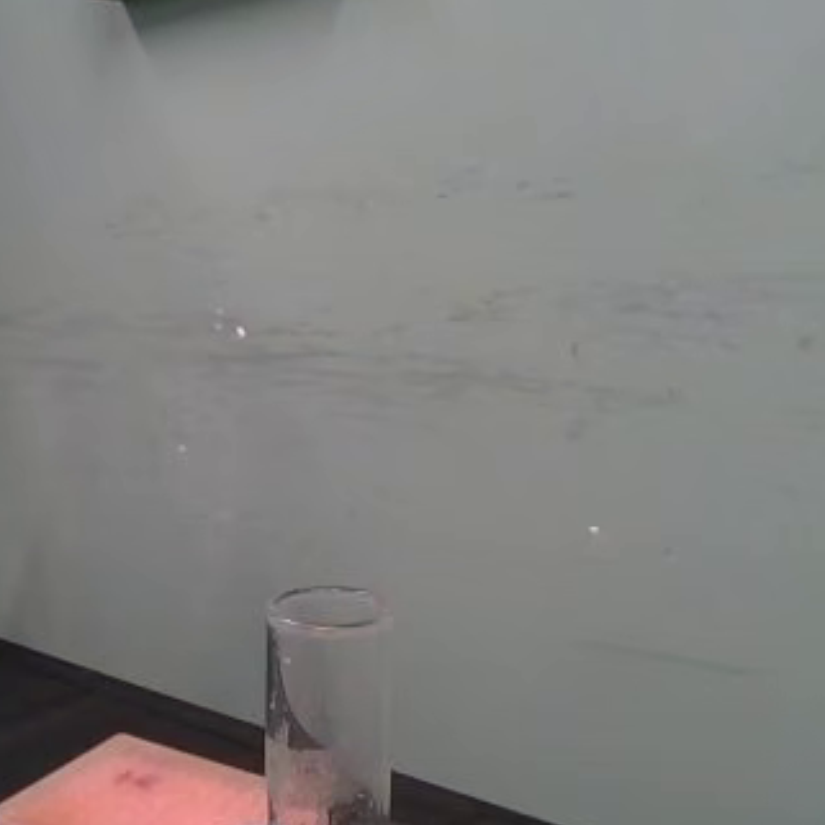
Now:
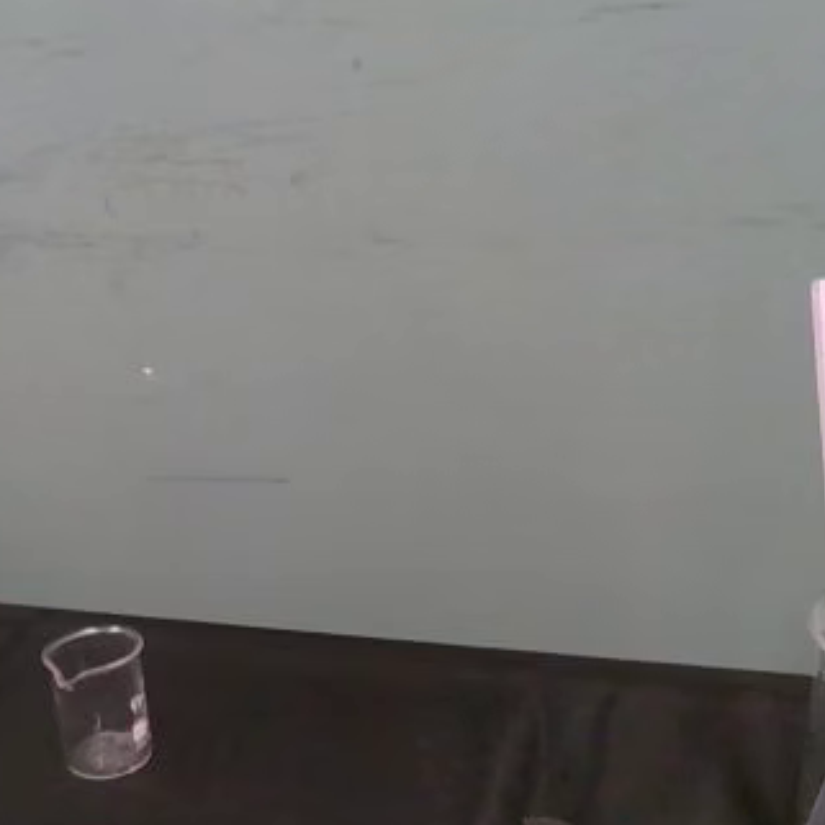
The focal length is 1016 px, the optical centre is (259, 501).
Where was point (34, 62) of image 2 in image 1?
[516, 205]
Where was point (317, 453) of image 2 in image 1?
[788, 648]
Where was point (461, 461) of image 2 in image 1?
out of view
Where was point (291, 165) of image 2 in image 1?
[802, 326]
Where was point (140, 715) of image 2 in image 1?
out of view
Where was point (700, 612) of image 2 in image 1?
out of view
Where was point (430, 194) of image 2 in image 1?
out of view
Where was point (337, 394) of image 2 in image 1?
out of view
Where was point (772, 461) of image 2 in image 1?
out of view
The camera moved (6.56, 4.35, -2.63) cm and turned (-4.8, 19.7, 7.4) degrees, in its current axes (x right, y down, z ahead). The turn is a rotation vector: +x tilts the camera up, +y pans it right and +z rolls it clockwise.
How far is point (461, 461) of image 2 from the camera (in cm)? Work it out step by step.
Same point in image 1: out of view, so can't triangulate
Depth ≈ 73.7 cm
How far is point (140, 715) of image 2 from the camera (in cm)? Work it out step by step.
Same point in image 1: out of view, so can't triangulate
Depth ≈ 40.0 cm
